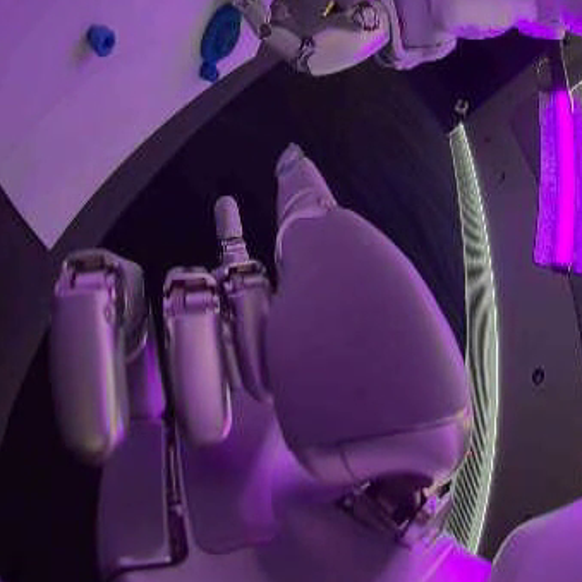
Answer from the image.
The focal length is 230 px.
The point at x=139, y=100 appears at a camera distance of 6.0 inches.
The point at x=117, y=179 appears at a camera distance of 8.0 inches.
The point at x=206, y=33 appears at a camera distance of 6.4 inches.
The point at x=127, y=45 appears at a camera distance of 3.9 inches.
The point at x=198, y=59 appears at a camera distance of 7.3 inches.
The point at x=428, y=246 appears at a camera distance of 59.6 inches.
